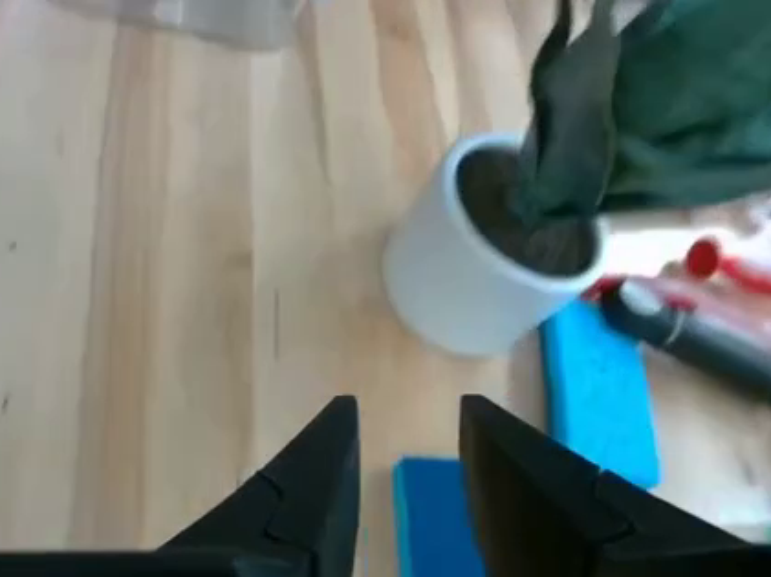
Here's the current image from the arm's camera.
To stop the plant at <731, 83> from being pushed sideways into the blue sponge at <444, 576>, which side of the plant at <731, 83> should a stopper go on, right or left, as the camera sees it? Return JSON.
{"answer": "left"}
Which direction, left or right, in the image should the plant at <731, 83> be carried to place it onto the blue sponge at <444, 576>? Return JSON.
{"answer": "left"}
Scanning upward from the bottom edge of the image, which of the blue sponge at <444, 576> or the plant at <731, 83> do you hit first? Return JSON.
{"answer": "the blue sponge"}
